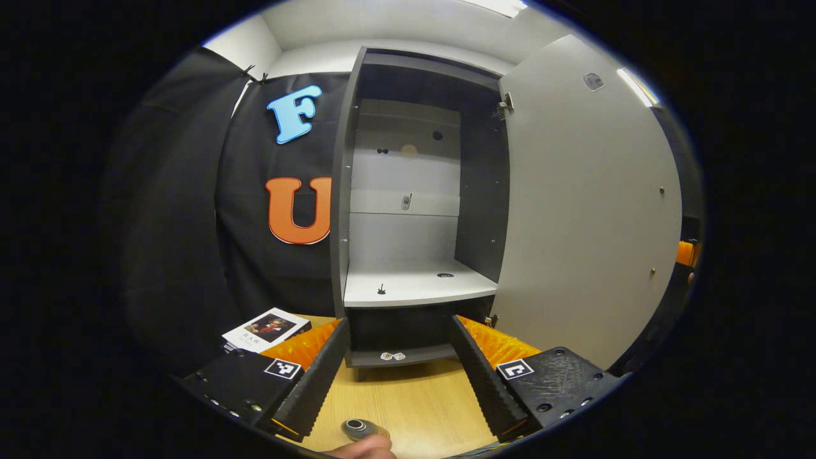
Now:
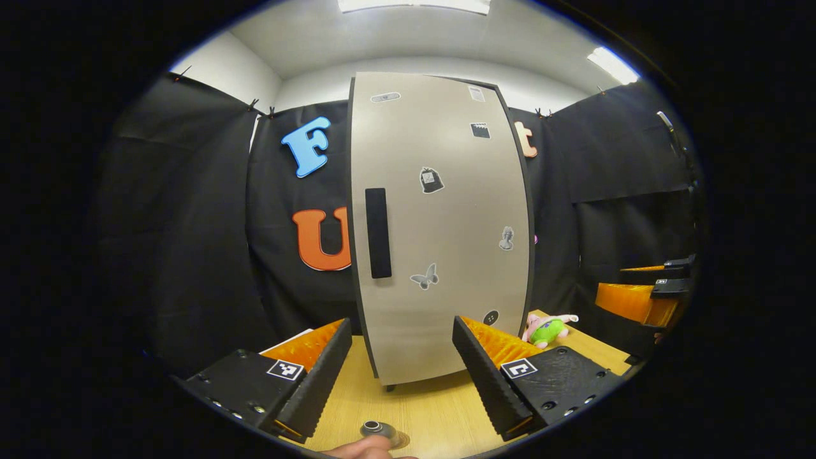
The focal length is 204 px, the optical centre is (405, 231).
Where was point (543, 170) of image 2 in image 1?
hidden
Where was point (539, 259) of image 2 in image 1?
hidden
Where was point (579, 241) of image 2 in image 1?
hidden
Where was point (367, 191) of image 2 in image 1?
moved
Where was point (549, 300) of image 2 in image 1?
hidden
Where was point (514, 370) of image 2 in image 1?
on the gripper
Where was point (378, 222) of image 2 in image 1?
moved
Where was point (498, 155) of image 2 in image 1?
moved
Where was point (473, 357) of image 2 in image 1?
on the gripper
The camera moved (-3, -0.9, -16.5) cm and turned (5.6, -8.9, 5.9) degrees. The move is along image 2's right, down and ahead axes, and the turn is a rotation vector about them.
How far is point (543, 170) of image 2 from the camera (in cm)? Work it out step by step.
Match in image 1: hidden, so can't triangulate
Depth ≈ 90.7 cm
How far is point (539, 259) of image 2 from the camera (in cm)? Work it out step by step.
Match in image 1: hidden, so can't triangulate
Depth ≈ 90.0 cm
